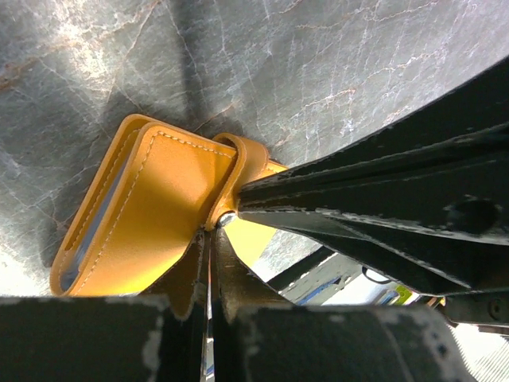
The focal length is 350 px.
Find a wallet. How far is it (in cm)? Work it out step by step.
Location: (172, 174)
Endpoints: (50, 276), (210, 139)
Size in the image = √((210 − 50)² + (276 − 139)²) = 211 px
Real size ≈ 7.7 cm
Depth = focal length × real size ÷ size in the image = 350 × 7.7 ÷ 211 = 12.8 cm
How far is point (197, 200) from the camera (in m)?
0.131
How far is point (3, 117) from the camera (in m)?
0.090
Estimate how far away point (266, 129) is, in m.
0.159
